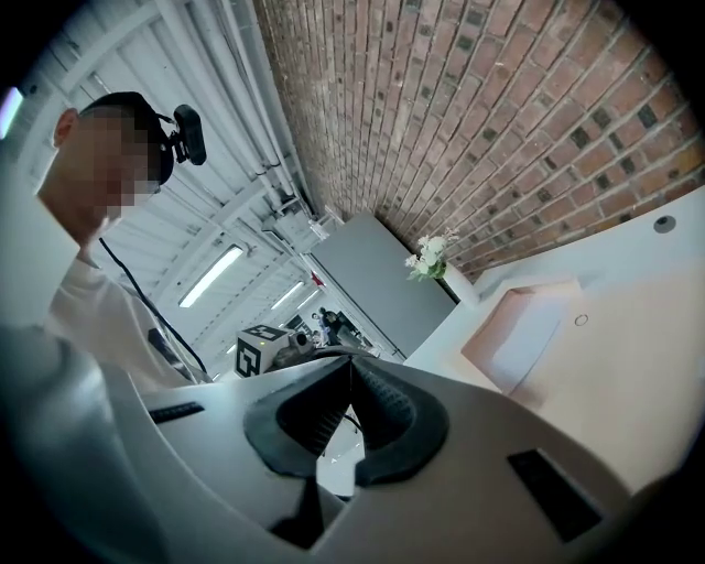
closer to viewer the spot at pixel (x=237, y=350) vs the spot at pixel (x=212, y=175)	the spot at pixel (x=237, y=350)
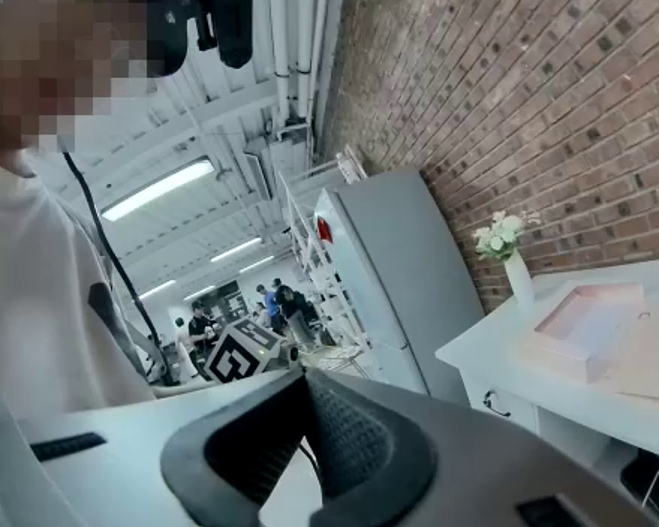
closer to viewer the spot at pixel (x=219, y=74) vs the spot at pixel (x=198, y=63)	the spot at pixel (x=198, y=63)
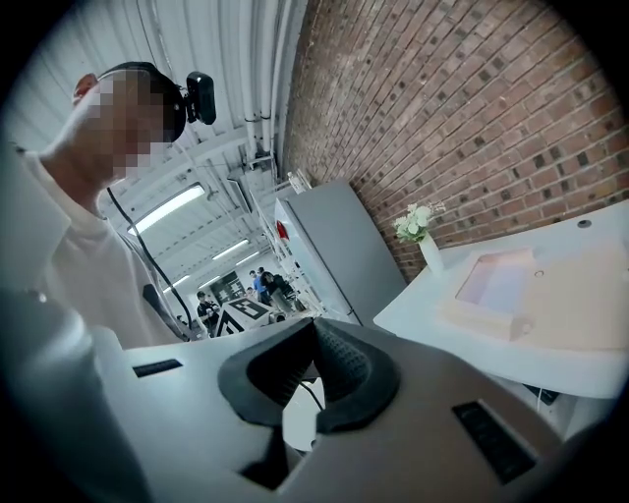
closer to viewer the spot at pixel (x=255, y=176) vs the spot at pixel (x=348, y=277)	the spot at pixel (x=348, y=277)
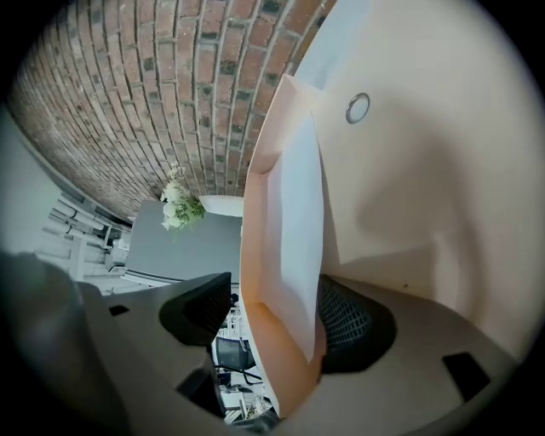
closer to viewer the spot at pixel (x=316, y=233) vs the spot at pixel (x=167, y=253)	the spot at pixel (x=316, y=233)
